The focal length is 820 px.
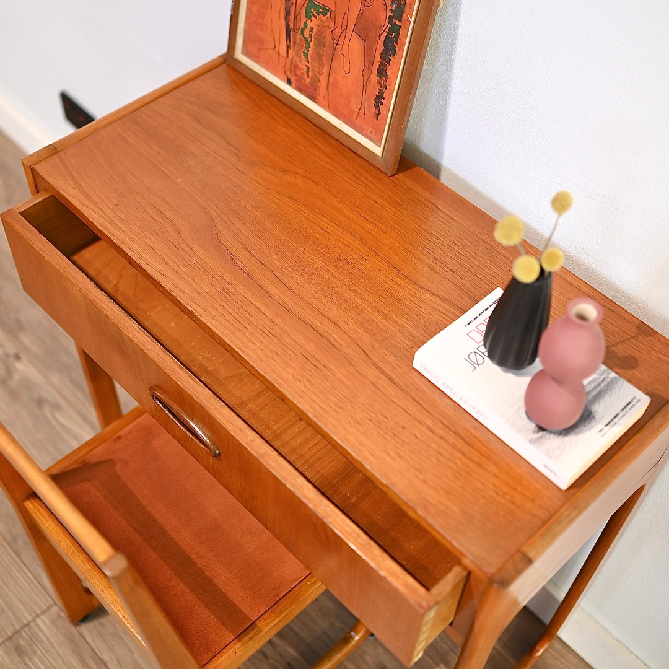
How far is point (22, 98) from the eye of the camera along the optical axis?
82.8 inches

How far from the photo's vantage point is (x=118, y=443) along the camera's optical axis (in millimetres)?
1222

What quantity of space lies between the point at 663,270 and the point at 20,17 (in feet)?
5.13

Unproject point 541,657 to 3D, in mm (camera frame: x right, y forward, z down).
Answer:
(372, 1477, 580)

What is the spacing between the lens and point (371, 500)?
926 mm

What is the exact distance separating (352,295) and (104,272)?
37 cm

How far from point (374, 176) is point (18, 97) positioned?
1.39 meters

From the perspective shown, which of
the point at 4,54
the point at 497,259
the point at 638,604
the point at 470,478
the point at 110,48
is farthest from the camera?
the point at 4,54

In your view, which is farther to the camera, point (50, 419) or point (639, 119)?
point (50, 419)

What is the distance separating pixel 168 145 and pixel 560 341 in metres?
0.63

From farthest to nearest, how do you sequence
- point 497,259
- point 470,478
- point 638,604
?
point 638,604 > point 497,259 > point 470,478

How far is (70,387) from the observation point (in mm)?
1758

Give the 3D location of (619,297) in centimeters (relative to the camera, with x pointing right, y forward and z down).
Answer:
(35, 102, -5)

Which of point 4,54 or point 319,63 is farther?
point 4,54

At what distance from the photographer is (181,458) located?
1210 millimetres

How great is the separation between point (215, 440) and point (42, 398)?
0.94 meters

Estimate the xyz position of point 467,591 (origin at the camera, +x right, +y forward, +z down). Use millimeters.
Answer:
(133, 824, 257)

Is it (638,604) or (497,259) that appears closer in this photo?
(497,259)

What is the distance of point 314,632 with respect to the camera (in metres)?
1.48

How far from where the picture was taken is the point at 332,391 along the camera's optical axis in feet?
2.95

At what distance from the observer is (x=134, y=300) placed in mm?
1096

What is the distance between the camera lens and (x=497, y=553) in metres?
0.79

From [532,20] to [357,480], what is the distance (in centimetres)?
55
